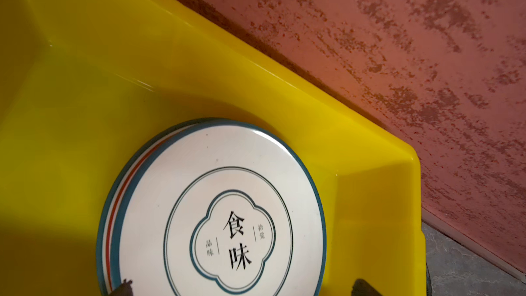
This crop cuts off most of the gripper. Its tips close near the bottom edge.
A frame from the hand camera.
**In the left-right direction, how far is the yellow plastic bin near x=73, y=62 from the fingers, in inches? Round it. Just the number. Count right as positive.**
-6

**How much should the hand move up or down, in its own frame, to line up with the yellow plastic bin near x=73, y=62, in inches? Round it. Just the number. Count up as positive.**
3

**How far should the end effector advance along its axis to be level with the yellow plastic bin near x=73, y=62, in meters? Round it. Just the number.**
0.14

